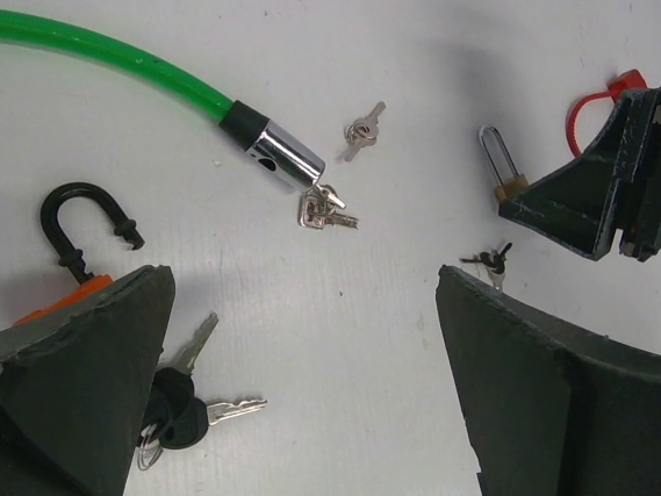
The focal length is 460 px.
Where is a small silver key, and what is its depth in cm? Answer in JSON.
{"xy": [222, 409], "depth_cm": 22.1}
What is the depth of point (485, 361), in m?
0.108
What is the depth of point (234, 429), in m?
0.223
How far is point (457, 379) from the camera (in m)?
0.128
